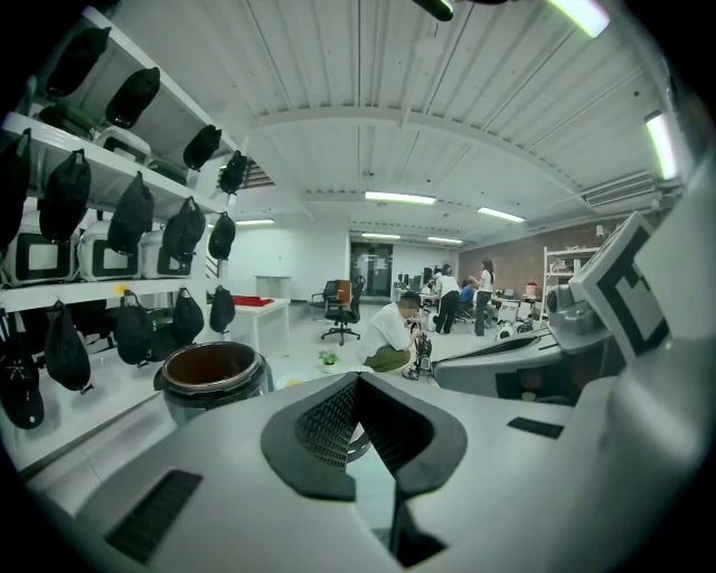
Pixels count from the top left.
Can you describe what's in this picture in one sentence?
It's a wide, fisheye view from a gripper in a bright white workshop, with black bags hanging from shelves on the left, a round pot-like container nearby, and several people in the background.

Compute the norm of the vector from the surface at (338,253) to the point at (214,375).
170.3 inches

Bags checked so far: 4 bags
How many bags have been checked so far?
So far, 4 bags have been checked.

Ranking the surface at (243,232) and the surface at (321,419) by distance from the camera, which comes out farther?
the surface at (243,232)

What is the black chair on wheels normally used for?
Sitting at a desk.

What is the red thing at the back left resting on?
The red thing is on top of a white table.

Say the depth of the point at (214,375).
13.6 inches

